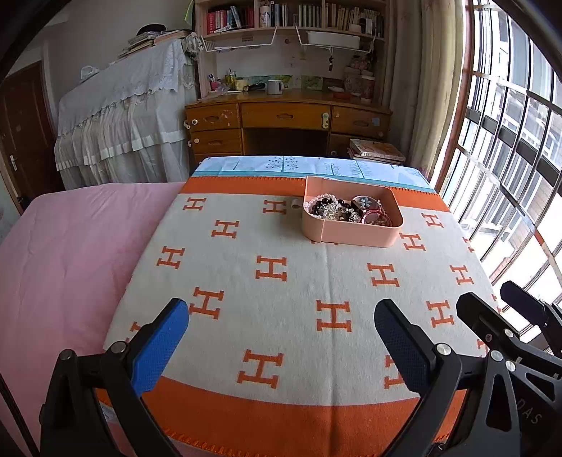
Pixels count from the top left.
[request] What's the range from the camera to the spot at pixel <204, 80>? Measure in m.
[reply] 1.219 m.
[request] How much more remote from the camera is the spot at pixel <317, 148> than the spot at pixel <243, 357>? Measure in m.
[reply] 1.264 m.
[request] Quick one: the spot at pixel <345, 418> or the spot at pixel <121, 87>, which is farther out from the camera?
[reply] The spot at pixel <121, 87>.
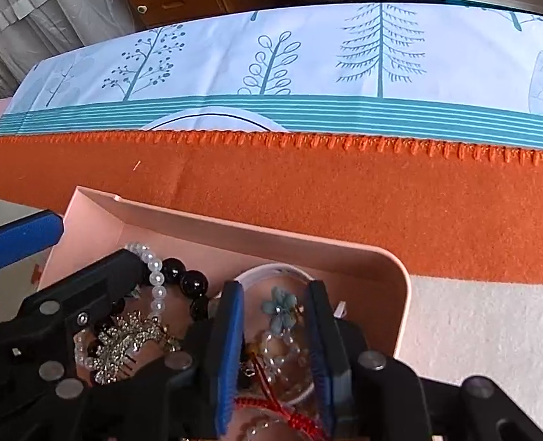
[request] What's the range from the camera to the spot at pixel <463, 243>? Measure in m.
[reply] 0.164 m.
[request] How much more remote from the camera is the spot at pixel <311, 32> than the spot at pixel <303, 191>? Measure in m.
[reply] 0.055 m.
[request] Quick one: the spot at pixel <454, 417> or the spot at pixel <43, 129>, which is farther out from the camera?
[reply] The spot at pixel <43, 129>.
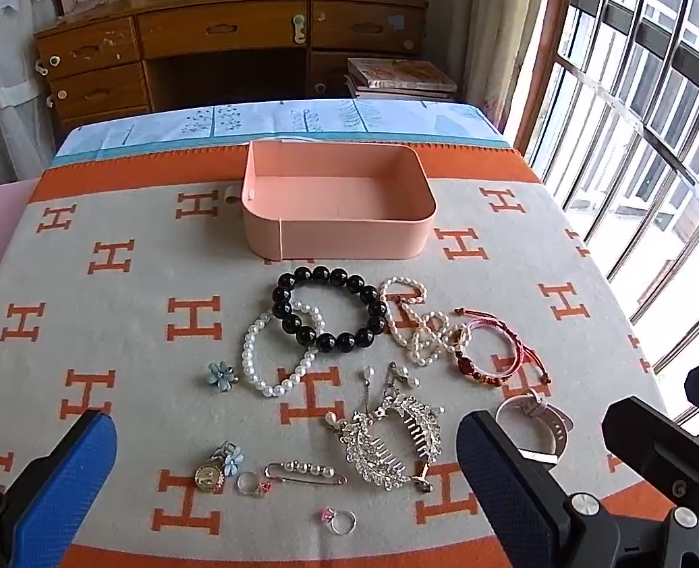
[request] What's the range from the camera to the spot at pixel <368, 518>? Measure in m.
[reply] 0.239 m.
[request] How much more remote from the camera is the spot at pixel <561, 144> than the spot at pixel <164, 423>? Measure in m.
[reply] 0.668 m.
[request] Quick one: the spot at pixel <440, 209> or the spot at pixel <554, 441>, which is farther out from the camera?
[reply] The spot at pixel <440, 209>.
